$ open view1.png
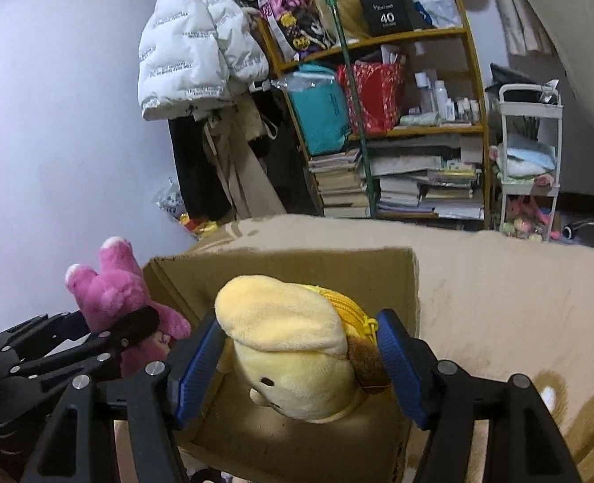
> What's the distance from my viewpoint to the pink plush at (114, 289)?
The pink plush at (114, 289) sits about 14 cm away.
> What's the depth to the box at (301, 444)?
Approximately 17 cm.
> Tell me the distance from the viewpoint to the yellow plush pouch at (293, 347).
The depth is 9 cm.
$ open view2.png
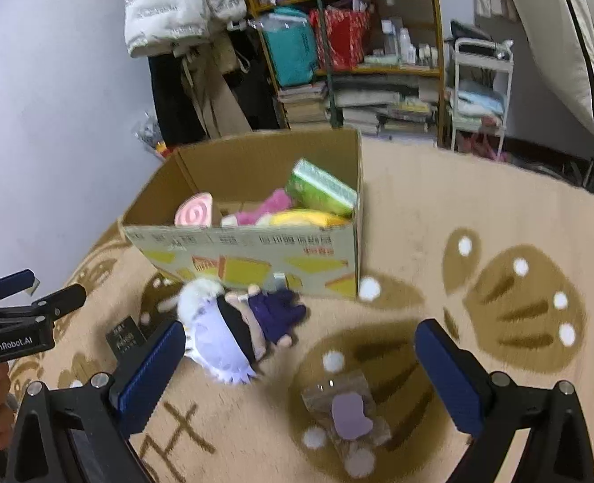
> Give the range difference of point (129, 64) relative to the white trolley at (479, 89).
My estimate is 20 cm.
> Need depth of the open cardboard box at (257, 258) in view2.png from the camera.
24 cm, roughly.
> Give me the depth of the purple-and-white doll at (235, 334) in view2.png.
It's roughly 22 cm from the lens.
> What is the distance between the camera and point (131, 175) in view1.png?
Its depth is about 102 cm.
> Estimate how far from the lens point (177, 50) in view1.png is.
62 cm from the camera.
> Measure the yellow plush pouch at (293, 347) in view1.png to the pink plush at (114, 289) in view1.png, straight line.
13 cm
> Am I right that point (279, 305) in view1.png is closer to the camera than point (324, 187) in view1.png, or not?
Yes
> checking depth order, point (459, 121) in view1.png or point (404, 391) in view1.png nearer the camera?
Point (404, 391) in view1.png is nearer.
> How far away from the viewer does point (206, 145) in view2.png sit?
It's 32 cm away.
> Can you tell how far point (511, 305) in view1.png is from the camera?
Around 21 cm.
